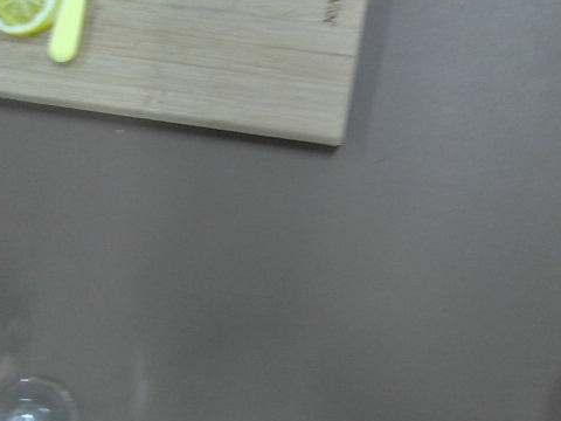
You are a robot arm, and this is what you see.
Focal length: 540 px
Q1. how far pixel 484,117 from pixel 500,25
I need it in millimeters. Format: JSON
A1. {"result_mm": 74}

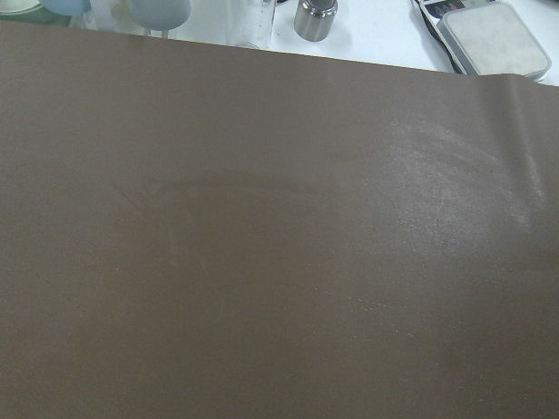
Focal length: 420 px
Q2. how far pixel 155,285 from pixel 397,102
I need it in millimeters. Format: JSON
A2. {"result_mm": 338}

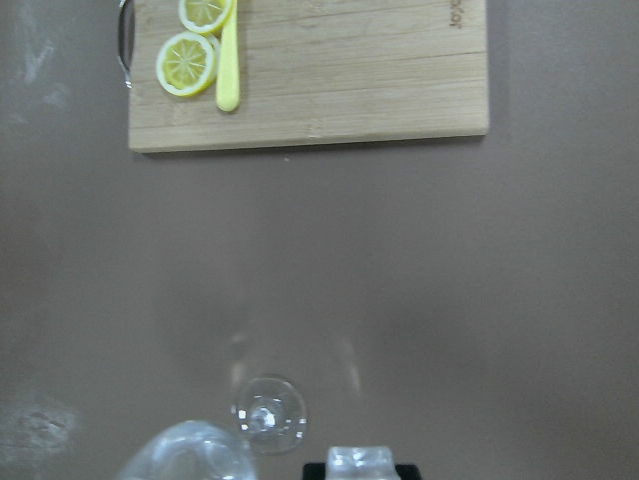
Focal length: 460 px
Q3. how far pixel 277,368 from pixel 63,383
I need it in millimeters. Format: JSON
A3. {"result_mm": 230}

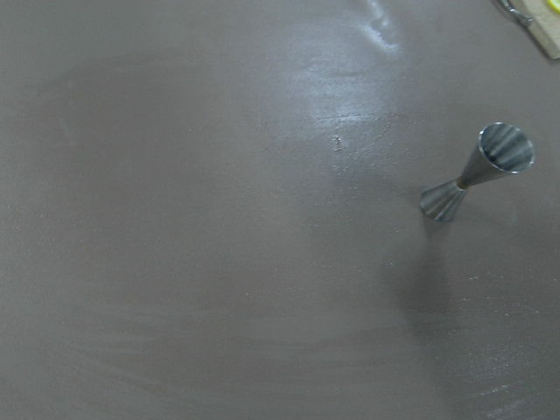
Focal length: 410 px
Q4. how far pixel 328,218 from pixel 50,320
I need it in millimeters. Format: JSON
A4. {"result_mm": 265}

